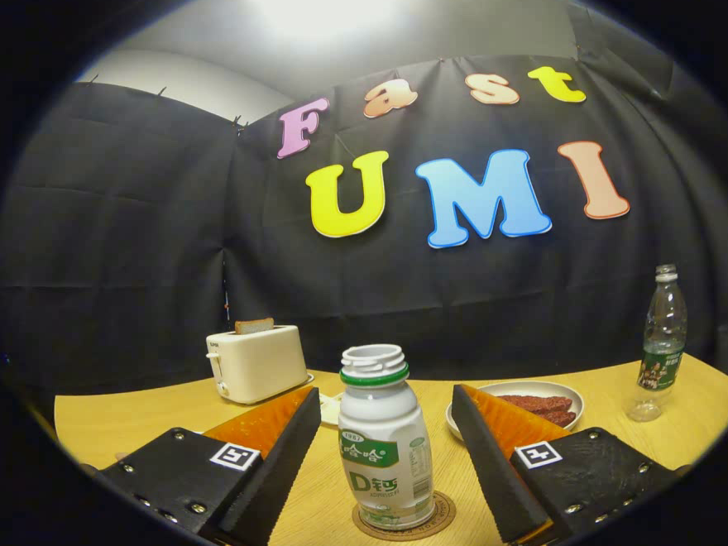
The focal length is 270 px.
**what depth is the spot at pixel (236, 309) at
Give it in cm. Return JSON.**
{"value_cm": 105.6}

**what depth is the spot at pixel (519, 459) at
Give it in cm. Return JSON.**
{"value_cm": 5.8}

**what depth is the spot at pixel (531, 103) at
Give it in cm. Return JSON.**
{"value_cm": 57.3}

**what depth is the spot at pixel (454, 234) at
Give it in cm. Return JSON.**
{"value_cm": 68.2}

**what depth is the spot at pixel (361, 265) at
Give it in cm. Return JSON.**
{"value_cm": 80.5}

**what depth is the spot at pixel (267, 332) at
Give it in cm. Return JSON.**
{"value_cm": 55.8}

